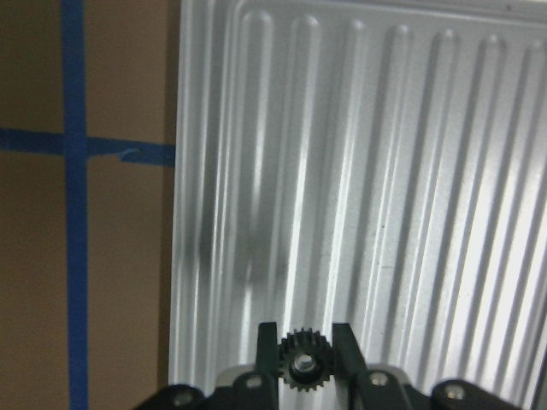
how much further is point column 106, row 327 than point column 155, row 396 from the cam 0.093 m
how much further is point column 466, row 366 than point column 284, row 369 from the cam 0.079 m
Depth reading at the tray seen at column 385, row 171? 0.182 m
